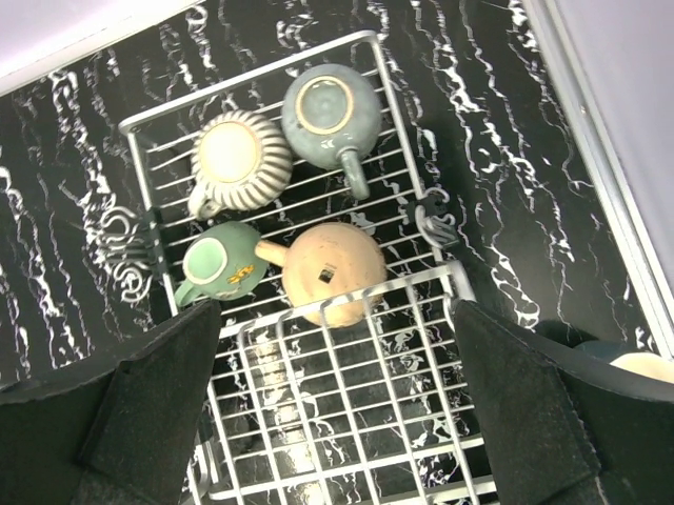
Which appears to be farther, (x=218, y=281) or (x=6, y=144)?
(x=6, y=144)

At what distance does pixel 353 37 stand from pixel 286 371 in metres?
0.41

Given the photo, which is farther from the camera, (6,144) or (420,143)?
(6,144)

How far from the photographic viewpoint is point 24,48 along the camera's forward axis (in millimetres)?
565

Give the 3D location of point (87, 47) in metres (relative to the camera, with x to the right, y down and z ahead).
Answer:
(-0.351, -0.291, 0.566)

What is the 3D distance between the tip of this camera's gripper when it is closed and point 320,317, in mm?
227

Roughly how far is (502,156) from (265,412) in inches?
16.50

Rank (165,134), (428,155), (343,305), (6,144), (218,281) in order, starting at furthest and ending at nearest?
(6,144)
(165,134)
(428,155)
(218,281)
(343,305)

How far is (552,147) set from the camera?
46.5 centimetres

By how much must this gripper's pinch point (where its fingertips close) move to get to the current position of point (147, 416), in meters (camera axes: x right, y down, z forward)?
(-0.043, 0.017, -0.055)

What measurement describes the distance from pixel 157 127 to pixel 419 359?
45.0 cm

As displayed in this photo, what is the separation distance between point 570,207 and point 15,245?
0.73 m

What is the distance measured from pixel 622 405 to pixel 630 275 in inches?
18.69

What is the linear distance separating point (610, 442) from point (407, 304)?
42.3cm

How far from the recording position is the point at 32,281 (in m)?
0.57

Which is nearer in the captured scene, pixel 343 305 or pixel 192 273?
pixel 343 305

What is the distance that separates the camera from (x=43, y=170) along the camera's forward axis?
1.876ft

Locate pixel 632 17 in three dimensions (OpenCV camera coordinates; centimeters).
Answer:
(27.3, -22.5, 38.3)

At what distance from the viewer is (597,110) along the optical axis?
45.7cm

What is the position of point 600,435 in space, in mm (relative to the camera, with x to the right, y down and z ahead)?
(42, 29, 66)

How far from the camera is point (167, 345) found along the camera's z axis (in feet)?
0.34

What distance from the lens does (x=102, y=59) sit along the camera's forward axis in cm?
56.2

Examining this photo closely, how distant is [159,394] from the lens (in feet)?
0.33

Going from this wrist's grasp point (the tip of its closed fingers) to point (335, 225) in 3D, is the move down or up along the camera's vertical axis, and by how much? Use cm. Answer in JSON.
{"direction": "up", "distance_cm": 4.9}

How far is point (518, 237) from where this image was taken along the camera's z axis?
46.8 cm

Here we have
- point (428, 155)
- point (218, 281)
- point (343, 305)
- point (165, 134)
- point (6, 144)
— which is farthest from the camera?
point (6, 144)

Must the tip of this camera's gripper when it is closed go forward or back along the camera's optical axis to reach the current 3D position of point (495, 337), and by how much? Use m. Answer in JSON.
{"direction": "back", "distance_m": 0.038}
